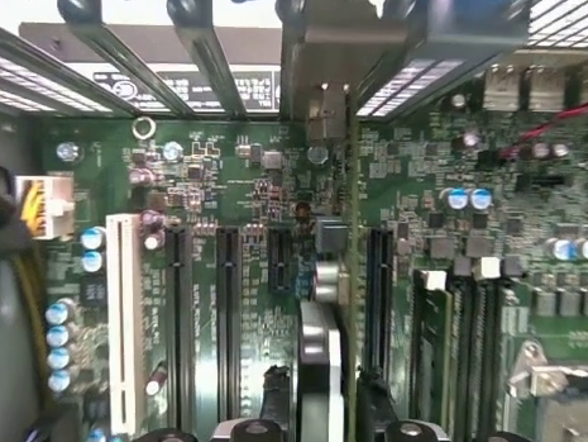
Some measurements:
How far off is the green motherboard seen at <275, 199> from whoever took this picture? 20.4 cm
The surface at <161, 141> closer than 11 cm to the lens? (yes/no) no
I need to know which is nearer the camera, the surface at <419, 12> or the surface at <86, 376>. the surface at <419, 12>
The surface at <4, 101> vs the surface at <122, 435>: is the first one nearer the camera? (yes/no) yes
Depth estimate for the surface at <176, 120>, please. 20.1 cm
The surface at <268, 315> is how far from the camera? 20.6 cm
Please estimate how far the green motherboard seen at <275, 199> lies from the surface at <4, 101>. 10.1 cm
